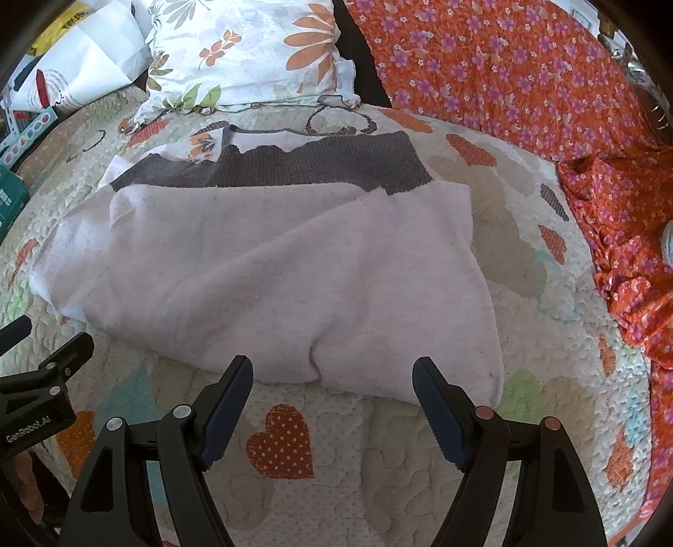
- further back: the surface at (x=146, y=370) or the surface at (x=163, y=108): The surface at (x=163, y=108).
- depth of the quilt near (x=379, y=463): 13 cm.
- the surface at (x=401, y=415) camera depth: 14 cm.
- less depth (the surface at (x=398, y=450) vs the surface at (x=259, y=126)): The surface at (x=398, y=450).
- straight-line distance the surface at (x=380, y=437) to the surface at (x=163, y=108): 59 cm.
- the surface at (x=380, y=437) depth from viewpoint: 14 cm.
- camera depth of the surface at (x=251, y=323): 14 cm.
